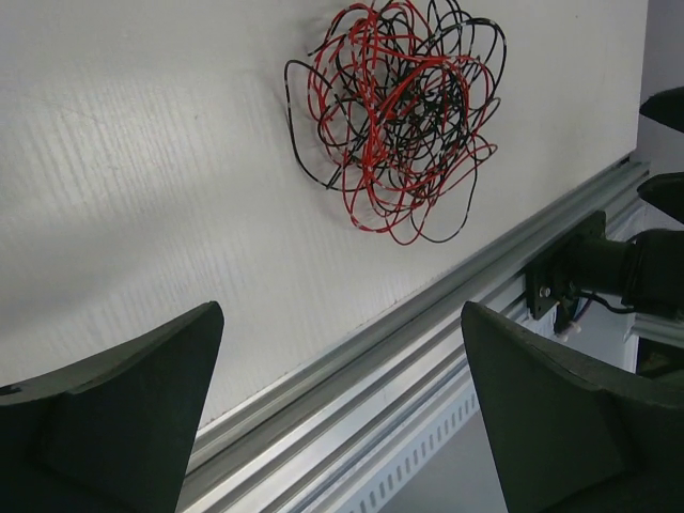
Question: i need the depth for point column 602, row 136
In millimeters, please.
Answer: About 520 mm

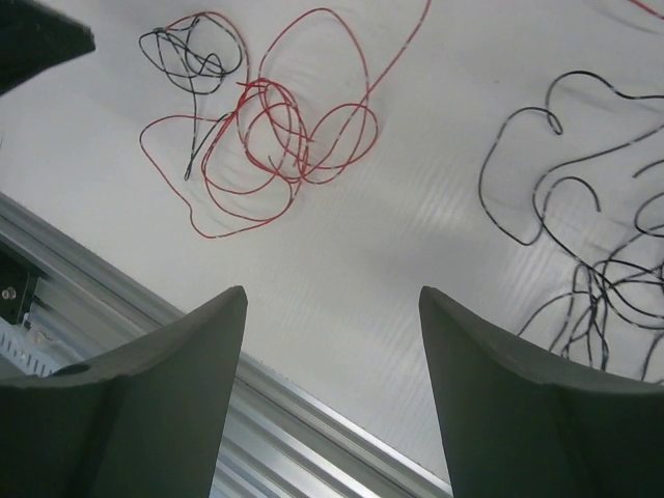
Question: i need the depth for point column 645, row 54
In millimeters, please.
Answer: About 227 mm

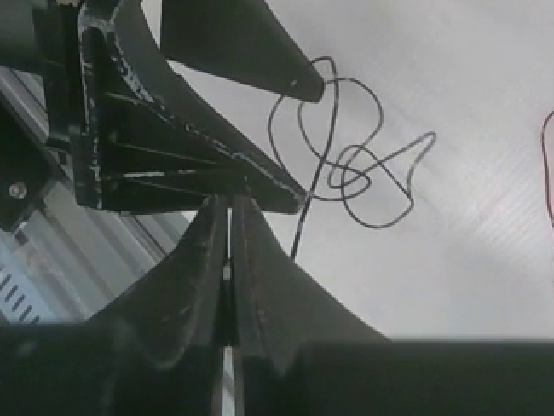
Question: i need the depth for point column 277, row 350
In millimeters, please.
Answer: About 70 mm

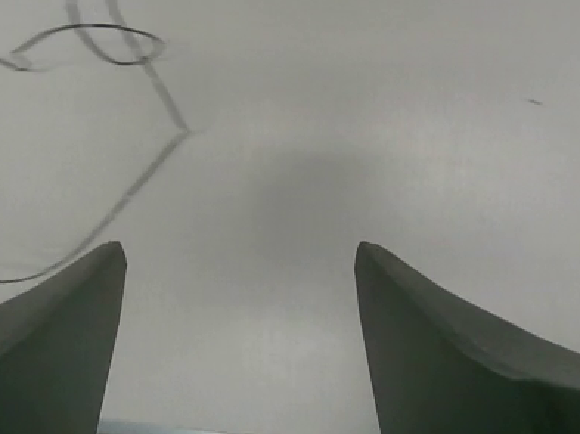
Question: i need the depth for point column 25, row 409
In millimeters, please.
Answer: About 84 mm

